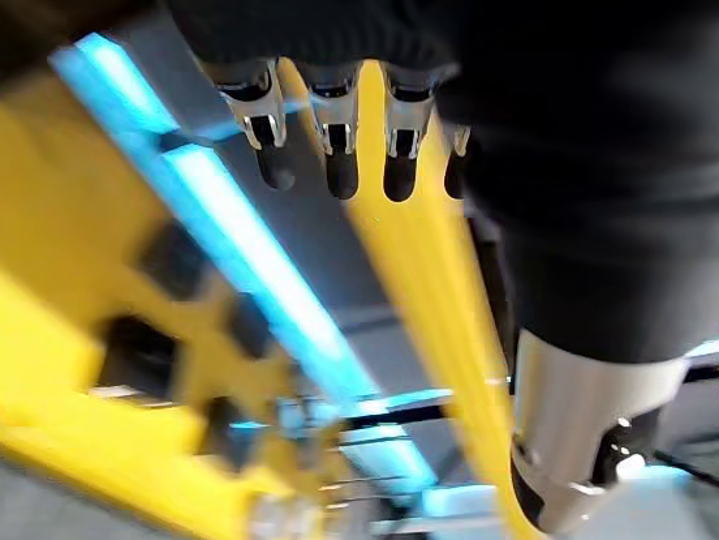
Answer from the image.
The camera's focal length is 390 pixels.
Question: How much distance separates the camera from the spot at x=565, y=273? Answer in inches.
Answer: 2.6 inches

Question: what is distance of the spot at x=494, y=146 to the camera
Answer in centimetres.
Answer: 6.5 centimetres

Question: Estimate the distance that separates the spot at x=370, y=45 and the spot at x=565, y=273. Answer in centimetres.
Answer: 5.4 centimetres

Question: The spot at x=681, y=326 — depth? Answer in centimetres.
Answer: 6.2 centimetres

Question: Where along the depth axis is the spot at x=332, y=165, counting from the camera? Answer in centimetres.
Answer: 16.8 centimetres

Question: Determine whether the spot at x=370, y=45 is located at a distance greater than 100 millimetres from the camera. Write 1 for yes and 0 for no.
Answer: 0

